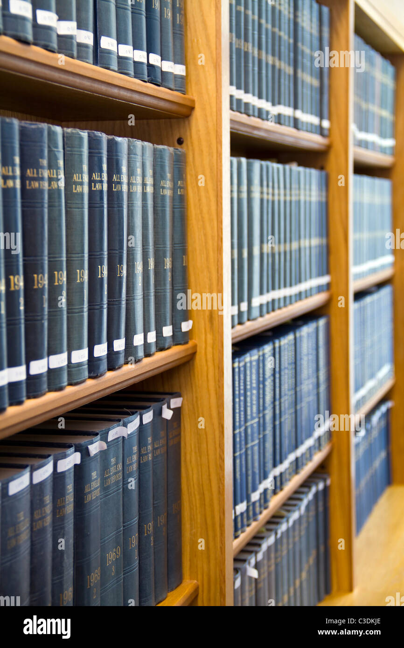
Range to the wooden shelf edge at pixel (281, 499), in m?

2.16 metres

